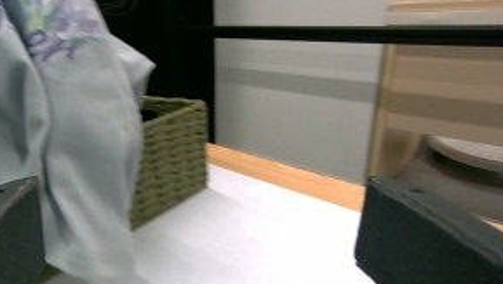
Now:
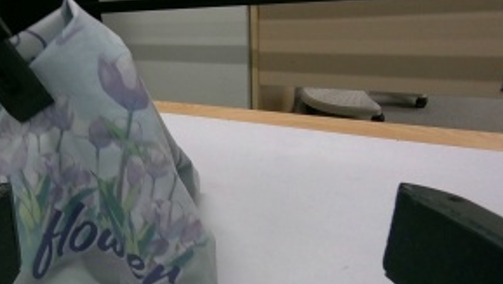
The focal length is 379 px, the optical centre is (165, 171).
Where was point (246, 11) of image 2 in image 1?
[380, 45]
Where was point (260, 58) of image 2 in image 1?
[391, 98]
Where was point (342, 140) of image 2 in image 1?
out of view
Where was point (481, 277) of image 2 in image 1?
on the gripper
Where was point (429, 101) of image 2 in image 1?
out of view
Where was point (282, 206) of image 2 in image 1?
out of view
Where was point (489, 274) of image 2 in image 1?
on the gripper
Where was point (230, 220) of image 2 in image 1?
out of view
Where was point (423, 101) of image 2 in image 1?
out of view
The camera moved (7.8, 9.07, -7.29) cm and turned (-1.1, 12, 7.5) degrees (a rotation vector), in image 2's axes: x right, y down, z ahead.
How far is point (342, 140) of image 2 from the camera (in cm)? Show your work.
In image 1: out of view, so can't triangulate
Depth ≈ 42.0 cm
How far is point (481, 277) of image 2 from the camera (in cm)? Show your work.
In image 1: it moves with the camera, so can't triangulate
Depth ≈ 6.8 cm
